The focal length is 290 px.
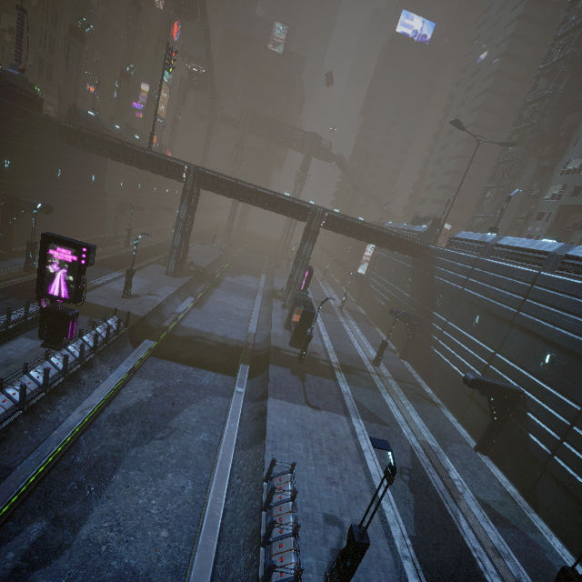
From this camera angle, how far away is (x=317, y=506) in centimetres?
1173

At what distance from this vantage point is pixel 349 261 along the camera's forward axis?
6041 centimetres

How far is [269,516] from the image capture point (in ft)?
34.7

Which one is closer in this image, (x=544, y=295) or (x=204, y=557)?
(x=204, y=557)

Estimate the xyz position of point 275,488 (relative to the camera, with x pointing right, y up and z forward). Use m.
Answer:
(-0.55, -7.18, 10.57)

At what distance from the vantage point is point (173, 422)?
48.7 ft

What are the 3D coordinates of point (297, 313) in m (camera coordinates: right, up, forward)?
(0.66, -2.14, 27.95)

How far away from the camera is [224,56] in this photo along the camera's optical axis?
7994cm

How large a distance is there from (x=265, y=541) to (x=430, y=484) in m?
9.65

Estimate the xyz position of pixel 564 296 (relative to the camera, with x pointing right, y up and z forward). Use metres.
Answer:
(15.82, -0.29, 16.84)

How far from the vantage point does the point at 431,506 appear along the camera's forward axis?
1346 centimetres

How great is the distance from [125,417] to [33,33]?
46.0 m

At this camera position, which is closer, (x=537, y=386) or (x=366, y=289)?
(x=537, y=386)

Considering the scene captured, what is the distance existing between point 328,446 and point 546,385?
1302 cm

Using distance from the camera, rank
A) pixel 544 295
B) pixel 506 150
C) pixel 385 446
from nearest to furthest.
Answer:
pixel 385 446 < pixel 544 295 < pixel 506 150

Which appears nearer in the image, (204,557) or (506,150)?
(204,557)

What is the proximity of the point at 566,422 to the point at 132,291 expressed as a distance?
30.9m

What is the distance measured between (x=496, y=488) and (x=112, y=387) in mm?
21320

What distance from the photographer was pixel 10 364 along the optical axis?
540 inches

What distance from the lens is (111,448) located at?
12.5 metres

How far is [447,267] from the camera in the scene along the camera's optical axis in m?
28.0

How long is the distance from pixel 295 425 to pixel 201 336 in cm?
1176

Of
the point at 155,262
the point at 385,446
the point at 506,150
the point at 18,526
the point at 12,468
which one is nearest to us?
the point at 385,446
